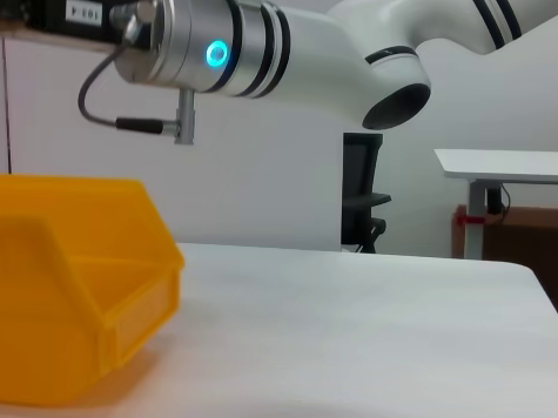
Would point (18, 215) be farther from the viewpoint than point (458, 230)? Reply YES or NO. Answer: NO.
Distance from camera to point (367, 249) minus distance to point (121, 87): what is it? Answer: 1.16 m.
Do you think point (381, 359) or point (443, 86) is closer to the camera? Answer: Point (381, 359).
